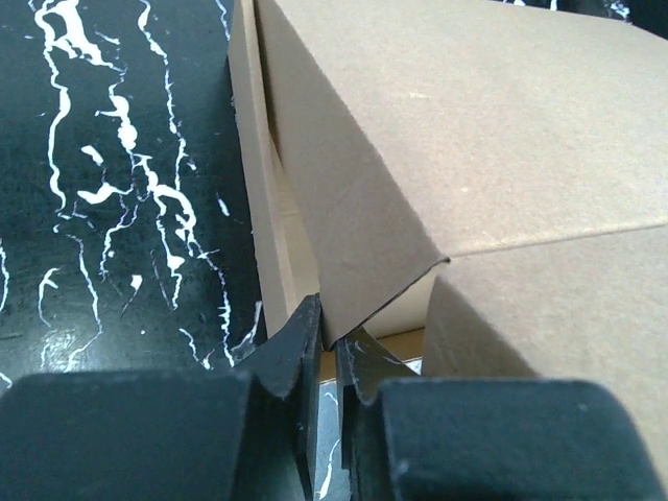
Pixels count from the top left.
camera-to-spot at pixel (567, 299) distance: 7 cm.
the spot at pixel (225, 93) depth from viewpoint: 23 cm.
Euclidean the spot at pixel (236, 293)–the spot at pixel (205, 56): 14 cm.
range the spot at pixel (373, 167) to the spot at pixel (225, 93): 17 cm.
which nearer the spot at pixel (90, 160) or the spot at pixel (74, 462): The spot at pixel (74, 462).
the spot at pixel (205, 56)/the spot at pixel (373, 167) closer to camera: The spot at pixel (373, 167).
the spot at pixel (236, 293) z distance from camera: 22 cm.
